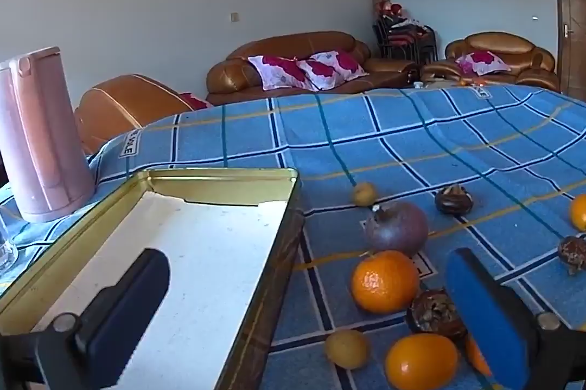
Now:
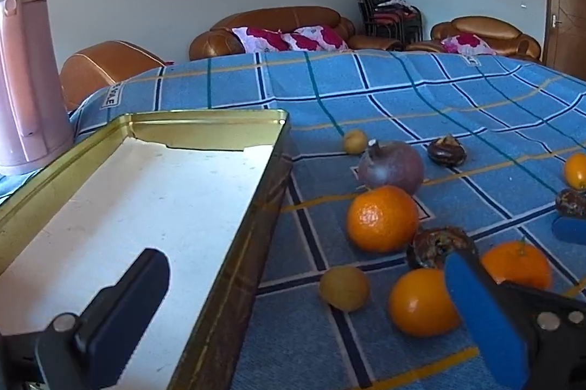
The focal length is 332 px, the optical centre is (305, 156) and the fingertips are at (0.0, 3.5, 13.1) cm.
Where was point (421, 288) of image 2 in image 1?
[415, 352]
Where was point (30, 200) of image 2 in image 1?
[57, 259]
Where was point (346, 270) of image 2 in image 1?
[350, 332]
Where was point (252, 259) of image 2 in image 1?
[265, 319]
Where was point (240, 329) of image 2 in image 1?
[254, 384]
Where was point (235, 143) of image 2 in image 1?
[250, 199]
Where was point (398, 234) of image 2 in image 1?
[397, 299]
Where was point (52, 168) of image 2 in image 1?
[77, 227]
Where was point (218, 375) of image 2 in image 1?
out of view
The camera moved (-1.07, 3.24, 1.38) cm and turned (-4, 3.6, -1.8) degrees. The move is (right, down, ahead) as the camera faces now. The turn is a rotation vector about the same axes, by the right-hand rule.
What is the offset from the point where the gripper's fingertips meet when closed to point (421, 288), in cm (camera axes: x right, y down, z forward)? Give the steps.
Same point in image 1: (415, 352)
Lens distortion: too large to triangulate
Depth ≈ 13.9 cm
Right of the camera ≈ 5.4 cm
Down from the camera ≈ 6.1 cm
From the fingertips = (right, down, depth) - fingertips = (5.4, 6.1, 13.9) - (0.0, 3.5, 13.1) = (5.4, 2.6, 0.8) cm
Is that point where the fingertips would close? no
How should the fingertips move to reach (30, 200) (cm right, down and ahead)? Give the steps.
Same point in image 1: (57, 259)
Lens distortion: too large to triangulate
Depth ≈ 19.7 cm
Right of the camera ≈ -22.2 cm
Down from the camera ≈ 3.5 cm
From the fingertips = (right, down, depth) - fingertips = (-22.2, 3.5, 19.7) - (0.0, 3.5, 13.1) = (-22.2, 0.0, 6.6) cm
Is that point where the fingertips would close? no
